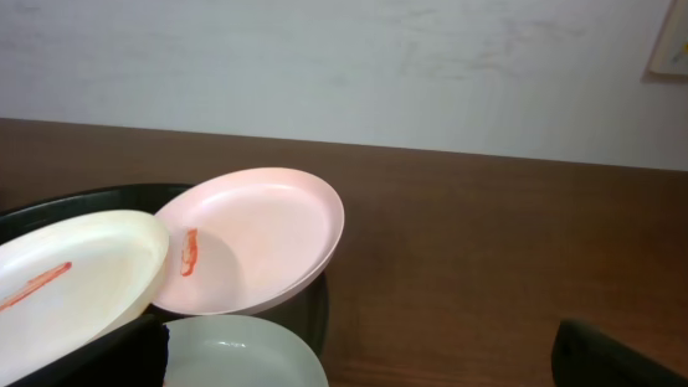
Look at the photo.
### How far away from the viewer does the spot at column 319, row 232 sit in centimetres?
37.2

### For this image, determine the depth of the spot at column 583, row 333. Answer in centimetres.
8.2

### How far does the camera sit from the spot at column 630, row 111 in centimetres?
55.0

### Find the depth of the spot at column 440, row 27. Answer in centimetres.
53.2

